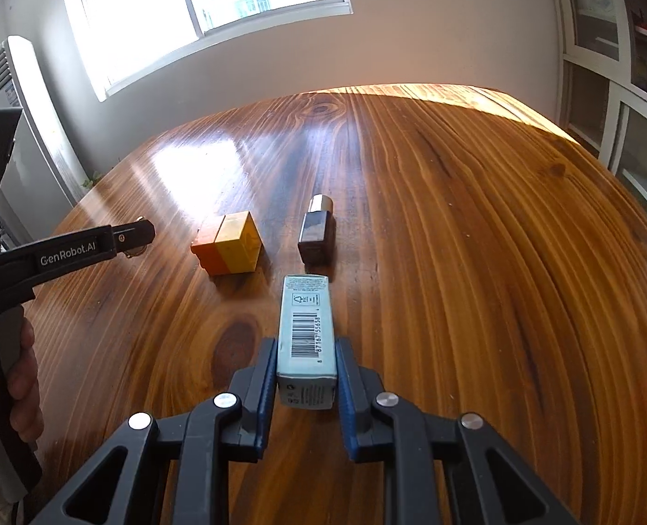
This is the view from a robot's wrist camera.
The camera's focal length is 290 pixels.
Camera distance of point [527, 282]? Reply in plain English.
Point [527, 282] appears at a camera distance of 0.154 meters.
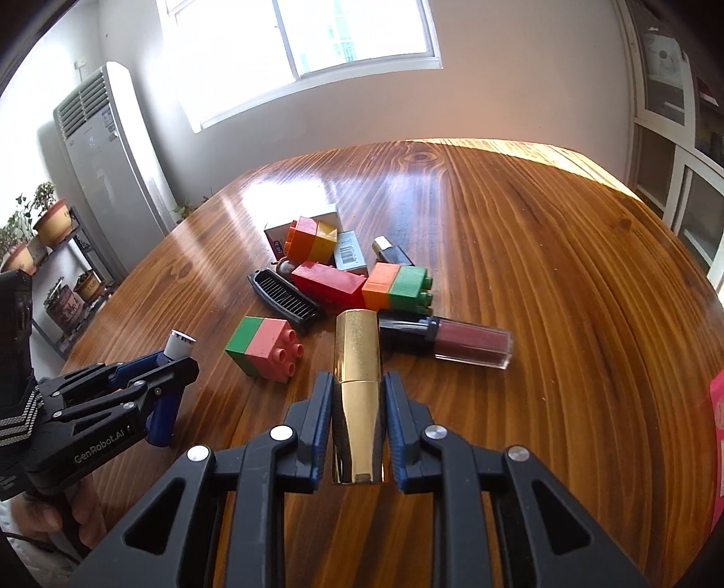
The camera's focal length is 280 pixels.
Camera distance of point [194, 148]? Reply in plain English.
Point [194, 148] appears at a camera distance of 1.251 meters.
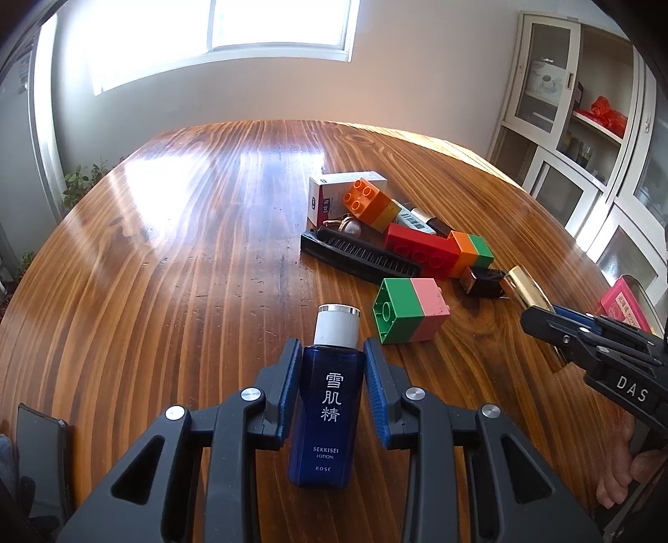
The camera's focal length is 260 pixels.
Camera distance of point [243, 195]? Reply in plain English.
Point [243, 195] appears at a camera distance of 0.281 meters.
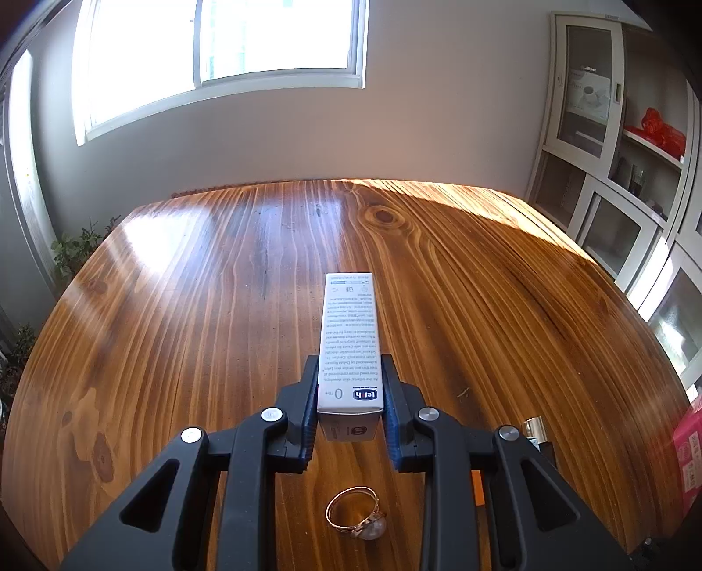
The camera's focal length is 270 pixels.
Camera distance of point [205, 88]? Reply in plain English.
Point [205, 88] appears at a camera distance of 0.746 meters.
